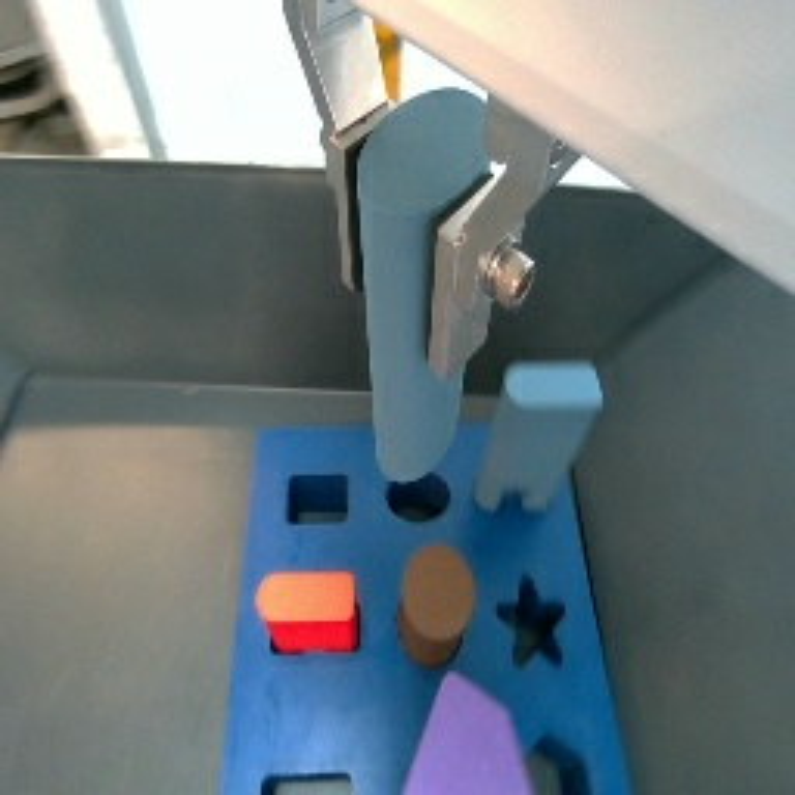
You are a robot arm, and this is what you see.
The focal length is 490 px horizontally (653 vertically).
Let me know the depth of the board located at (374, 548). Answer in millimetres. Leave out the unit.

328

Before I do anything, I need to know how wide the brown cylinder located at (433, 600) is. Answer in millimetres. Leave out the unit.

39

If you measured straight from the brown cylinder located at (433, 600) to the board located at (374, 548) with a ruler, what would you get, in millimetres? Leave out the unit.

73

